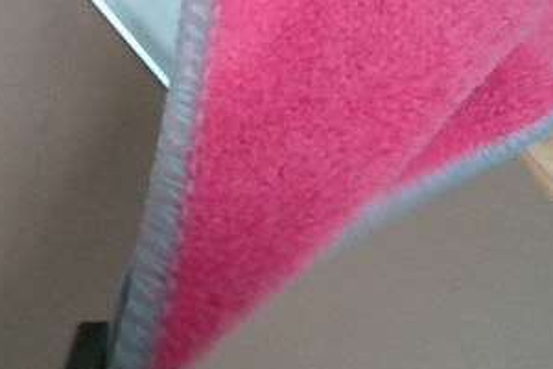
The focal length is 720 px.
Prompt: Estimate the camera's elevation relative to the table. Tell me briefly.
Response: The camera is 25.7 cm above the table.

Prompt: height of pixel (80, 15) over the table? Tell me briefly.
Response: Relative to the table, the height of pixel (80, 15) is 0.0 cm.

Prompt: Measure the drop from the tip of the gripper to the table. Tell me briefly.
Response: The tool tip's height over the table is 10.3 cm.

